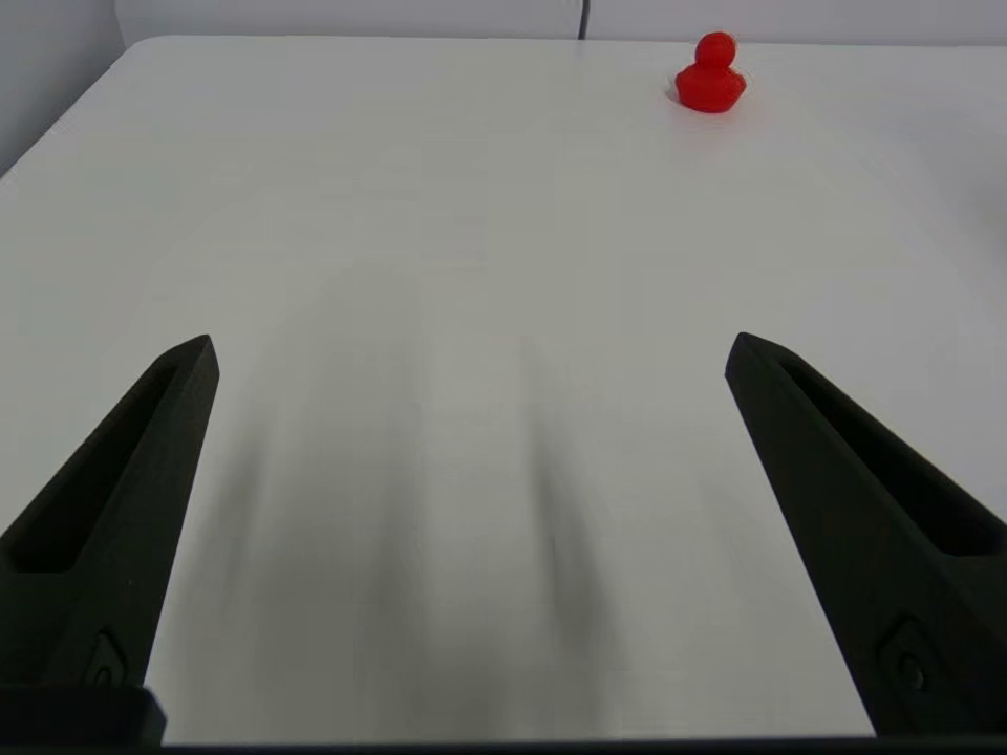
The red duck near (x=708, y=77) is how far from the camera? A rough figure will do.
45 centimetres

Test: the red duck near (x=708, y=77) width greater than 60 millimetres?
no

